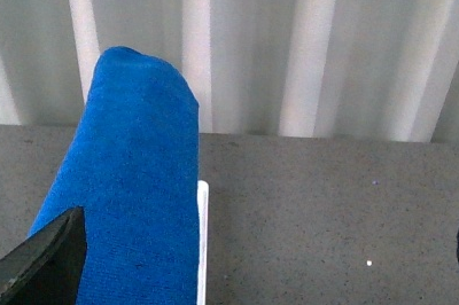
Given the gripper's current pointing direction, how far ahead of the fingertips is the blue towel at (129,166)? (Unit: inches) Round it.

Moving straight along its axis, the tool tip reaches the level of the blue towel at (129,166) after 7 inches.

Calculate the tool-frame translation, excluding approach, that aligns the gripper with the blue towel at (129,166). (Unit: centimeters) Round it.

To center the blue towel at (129,166) on the tool axis, the gripper moves 7 centimeters to the left and 11 centimeters down.

